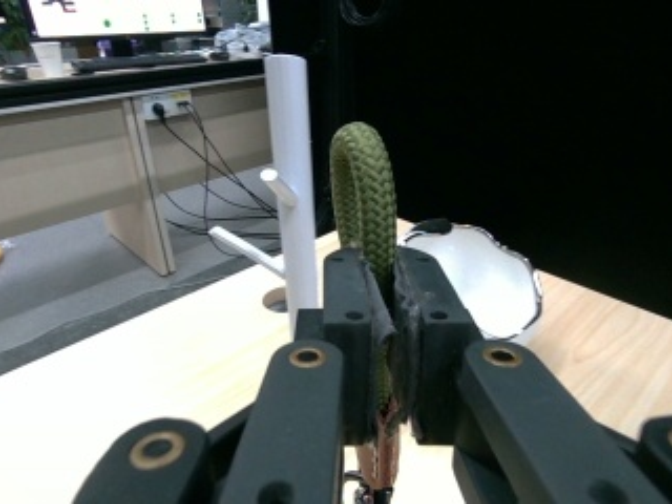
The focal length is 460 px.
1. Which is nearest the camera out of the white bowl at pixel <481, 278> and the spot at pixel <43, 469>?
the spot at pixel <43, 469>
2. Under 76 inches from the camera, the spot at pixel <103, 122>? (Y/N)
Y
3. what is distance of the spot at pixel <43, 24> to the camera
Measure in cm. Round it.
146 centimetres
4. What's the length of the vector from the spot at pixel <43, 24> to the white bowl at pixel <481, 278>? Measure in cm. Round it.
169 centimetres
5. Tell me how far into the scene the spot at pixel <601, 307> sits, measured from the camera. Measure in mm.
463 millimetres
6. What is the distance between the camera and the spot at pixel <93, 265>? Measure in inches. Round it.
72 inches
